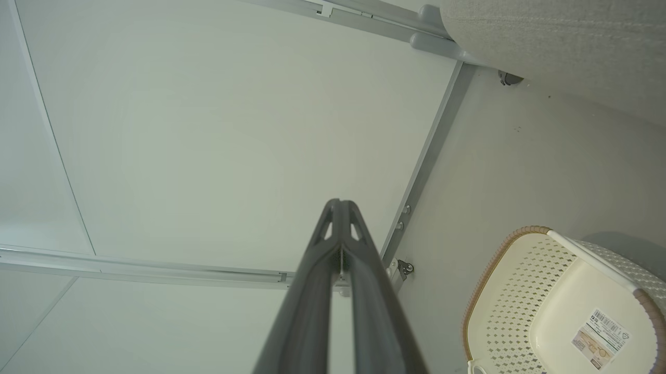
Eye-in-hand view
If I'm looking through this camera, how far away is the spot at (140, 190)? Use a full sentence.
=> The camera sees the spot at (140, 190) at a depth of 856 mm.
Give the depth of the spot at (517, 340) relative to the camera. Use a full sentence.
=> Measured from the camera, the spot at (517, 340) is 467 mm away.
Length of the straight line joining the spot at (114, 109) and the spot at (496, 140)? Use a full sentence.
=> The distance from the spot at (114, 109) to the spot at (496, 140) is 1078 mm.
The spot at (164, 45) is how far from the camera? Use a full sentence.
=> Looking through the camera, the spot at (164, 45) is about 657 mm away.
